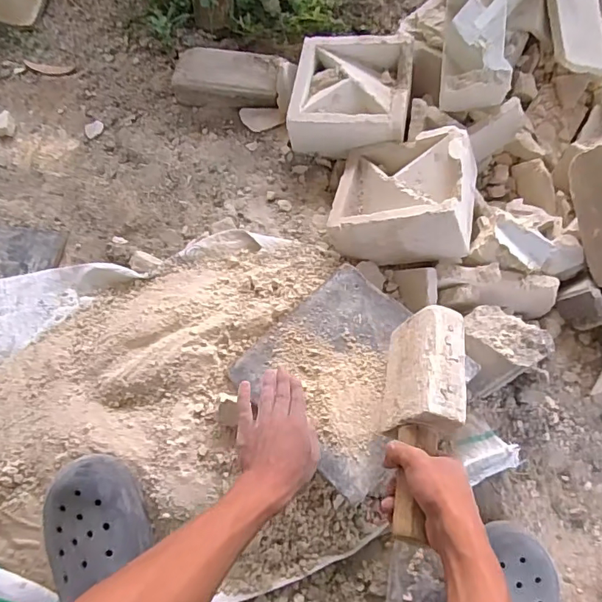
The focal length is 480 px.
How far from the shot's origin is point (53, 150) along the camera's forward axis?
0.92 m

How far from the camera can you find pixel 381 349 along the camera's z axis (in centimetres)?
65.6

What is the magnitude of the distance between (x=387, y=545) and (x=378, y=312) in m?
0.30

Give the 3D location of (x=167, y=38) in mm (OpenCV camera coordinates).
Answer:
(-274, -542, 991)

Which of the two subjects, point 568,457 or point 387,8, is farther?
point 387,8

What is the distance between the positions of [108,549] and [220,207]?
534 millimetres

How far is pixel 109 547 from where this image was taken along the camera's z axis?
520 mm

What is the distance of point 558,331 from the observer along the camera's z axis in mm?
738

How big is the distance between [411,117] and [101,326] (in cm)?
62.6

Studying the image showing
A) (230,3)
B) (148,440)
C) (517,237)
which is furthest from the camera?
(230,3)

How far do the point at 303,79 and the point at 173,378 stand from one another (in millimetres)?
564

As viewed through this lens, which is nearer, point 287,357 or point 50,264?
point 287,357

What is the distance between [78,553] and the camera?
0.52m

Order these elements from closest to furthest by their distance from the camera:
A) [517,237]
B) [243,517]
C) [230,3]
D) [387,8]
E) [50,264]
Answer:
[243,517]
[517,237]
[50,264]
[230,3]
[387,8]

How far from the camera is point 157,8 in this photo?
1.02 m

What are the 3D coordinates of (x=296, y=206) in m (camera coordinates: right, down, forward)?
(-0.008, -0.164, 0.832)

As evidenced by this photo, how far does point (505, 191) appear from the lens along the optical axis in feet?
2.79

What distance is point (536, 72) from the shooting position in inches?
36.68

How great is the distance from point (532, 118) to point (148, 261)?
0.74m

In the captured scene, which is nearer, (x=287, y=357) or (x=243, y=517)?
(x=243, y=517)

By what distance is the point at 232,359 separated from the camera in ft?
2.18

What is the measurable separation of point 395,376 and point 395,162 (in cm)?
39.1

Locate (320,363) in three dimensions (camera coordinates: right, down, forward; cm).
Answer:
(2.6, 8.5, 65.3)
